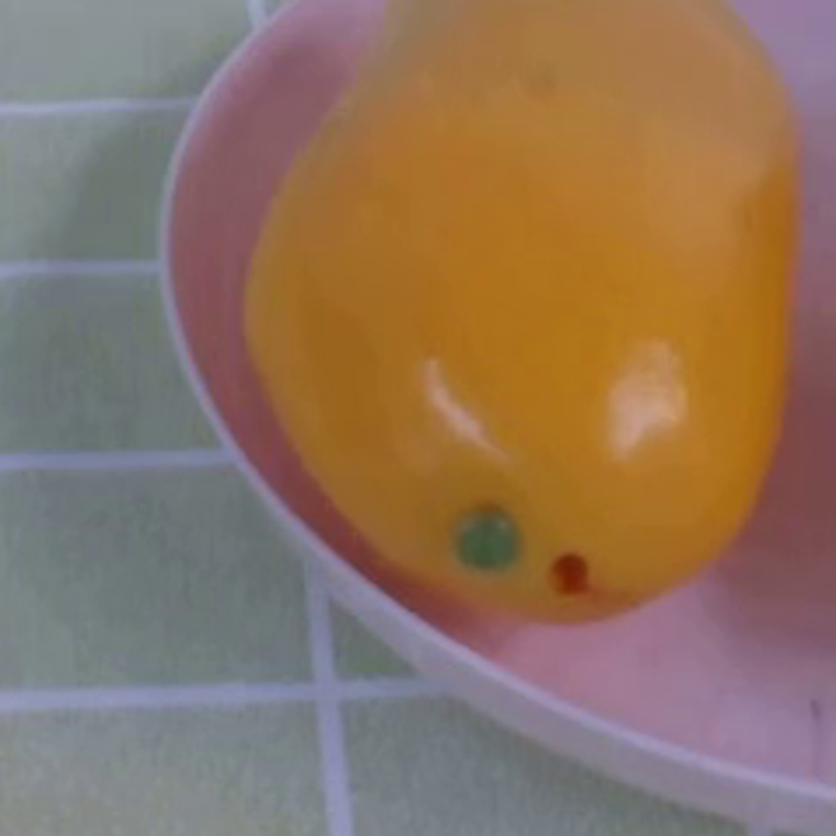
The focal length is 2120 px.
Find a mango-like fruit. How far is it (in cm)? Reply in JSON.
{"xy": [529, 243], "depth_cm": 23.2}
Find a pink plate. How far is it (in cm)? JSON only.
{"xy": [715, 697], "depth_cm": 25.7}
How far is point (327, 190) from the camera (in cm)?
25.4
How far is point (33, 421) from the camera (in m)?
0.293
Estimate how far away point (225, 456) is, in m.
0.288
